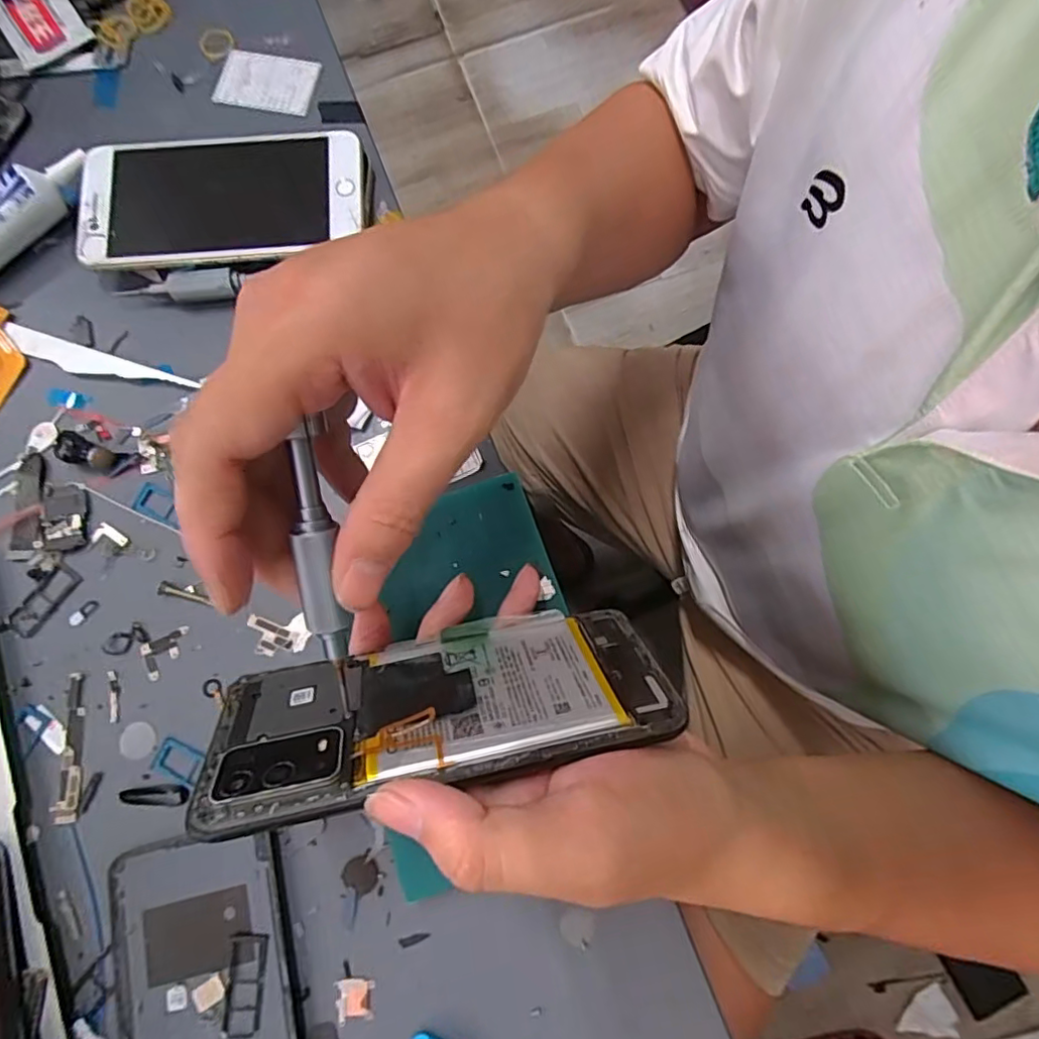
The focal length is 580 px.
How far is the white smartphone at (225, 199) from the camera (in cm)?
33.0
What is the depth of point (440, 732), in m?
0.211
